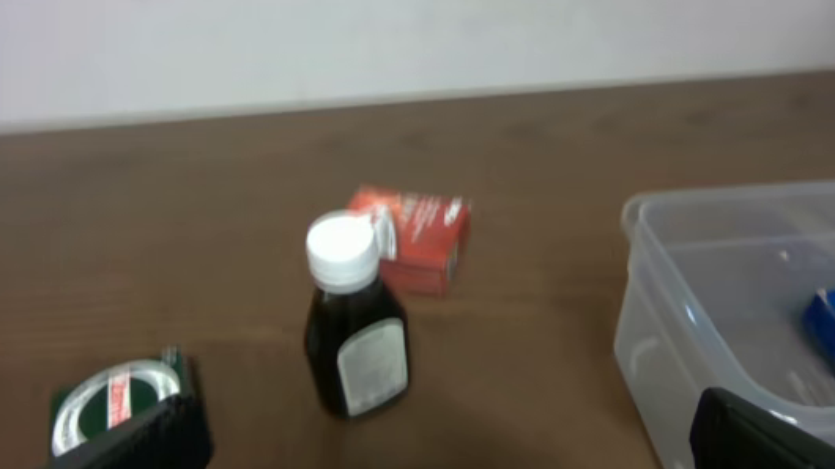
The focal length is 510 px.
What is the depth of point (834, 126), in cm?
52.2
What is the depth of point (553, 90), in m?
0.604
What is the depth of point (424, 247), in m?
0.333
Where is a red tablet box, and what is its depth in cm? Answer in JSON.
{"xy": [421, 221], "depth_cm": 34.9}
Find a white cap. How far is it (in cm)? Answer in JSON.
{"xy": [344, 257], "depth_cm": 20.9}
